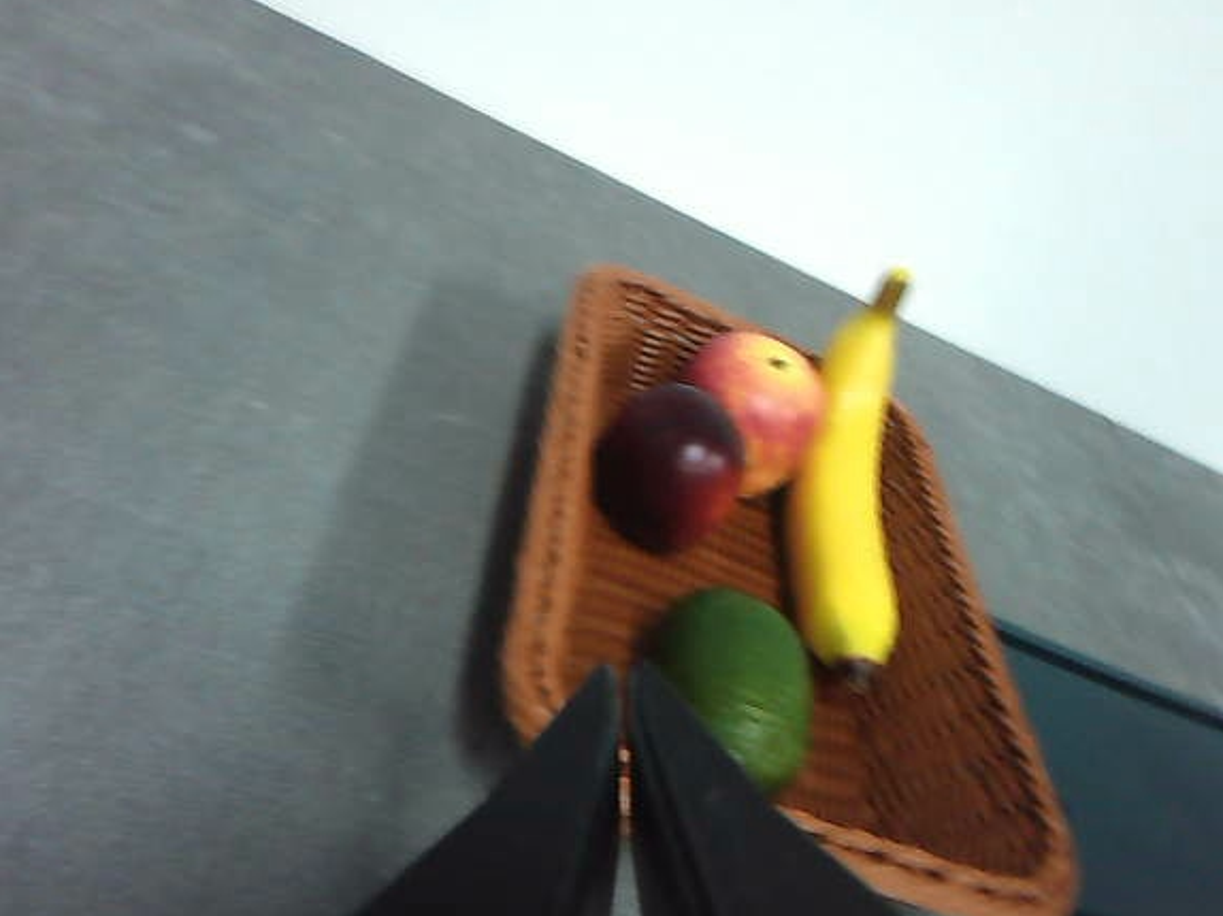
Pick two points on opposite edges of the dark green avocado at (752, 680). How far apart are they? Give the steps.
Real span ≈ 6.2 cm
Edge pixels: (682, 599), (808, 746)
Span in the image = √((808 − 682)² + (746 − 599)²) = 194 px
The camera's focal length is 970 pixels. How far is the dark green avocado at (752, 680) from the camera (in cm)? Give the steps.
Depth = focal length × real span ÷ span in the image = 970 × 6.2 ÷ 194 = 31.0 cm
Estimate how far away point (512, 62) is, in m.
0.67
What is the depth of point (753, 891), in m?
0.07
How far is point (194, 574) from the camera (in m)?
0.31
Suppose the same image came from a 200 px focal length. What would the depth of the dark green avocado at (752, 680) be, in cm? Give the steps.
Depth = focal length × real span ÷ span in the image = 200 × 6.2 ÷ 194 = 6.4 cm
